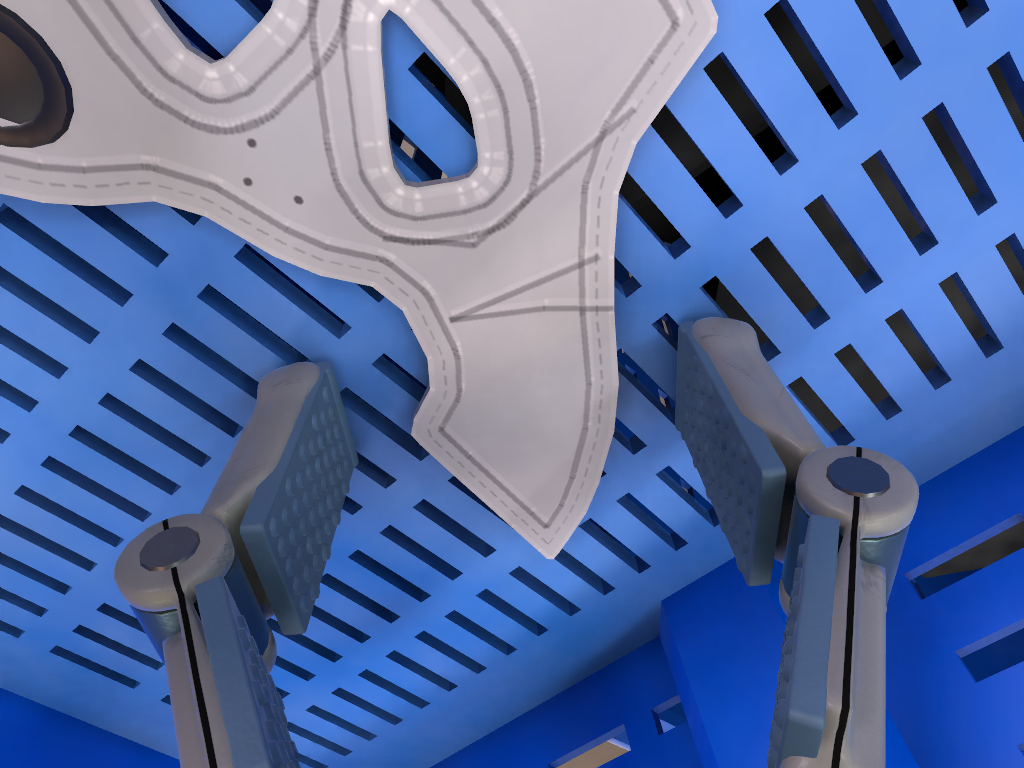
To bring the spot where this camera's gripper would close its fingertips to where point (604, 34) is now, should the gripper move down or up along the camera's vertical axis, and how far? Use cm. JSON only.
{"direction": "up", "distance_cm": 5.8}

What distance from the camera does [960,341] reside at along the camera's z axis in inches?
5.66

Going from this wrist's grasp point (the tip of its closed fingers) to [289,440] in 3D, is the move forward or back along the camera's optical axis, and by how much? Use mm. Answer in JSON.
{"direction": "back", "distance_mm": 18}

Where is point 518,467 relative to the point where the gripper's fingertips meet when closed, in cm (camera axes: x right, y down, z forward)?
(0.2, 1.0, 1.0)

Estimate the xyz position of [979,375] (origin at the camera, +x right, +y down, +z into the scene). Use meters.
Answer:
(0.095, -0.002, 0.149)

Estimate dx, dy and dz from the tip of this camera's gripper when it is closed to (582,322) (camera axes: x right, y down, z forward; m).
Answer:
(0.013, -0.018, -0.006)

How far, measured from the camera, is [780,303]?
0.137 meters

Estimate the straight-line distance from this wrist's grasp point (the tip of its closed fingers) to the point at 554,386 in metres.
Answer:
0.011

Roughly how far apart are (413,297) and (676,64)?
0.186ft

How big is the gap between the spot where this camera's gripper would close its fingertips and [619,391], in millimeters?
25

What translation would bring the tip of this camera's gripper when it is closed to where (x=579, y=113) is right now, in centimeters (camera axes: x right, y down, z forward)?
(1.1, -4.9, -2.4)

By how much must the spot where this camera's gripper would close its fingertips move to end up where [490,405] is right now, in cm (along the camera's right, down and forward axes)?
(-0.4, -0.3, 0.3)

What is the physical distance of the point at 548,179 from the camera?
11.8cm

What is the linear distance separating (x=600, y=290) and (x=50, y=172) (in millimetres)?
89

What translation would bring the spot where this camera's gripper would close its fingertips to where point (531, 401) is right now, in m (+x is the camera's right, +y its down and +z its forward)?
(0.004, -0.004, 0.002)

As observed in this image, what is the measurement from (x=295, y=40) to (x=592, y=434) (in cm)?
8.4

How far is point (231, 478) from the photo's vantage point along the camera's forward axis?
111 mm

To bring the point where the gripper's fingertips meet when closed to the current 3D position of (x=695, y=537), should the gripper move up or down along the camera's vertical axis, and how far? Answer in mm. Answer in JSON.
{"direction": "down", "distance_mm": 29}

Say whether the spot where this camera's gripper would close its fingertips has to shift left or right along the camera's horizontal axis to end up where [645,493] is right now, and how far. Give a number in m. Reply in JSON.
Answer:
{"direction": "right", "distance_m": 0.030}

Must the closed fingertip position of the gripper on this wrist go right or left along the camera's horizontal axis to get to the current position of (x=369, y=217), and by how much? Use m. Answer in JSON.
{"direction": "left", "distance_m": 0.023}
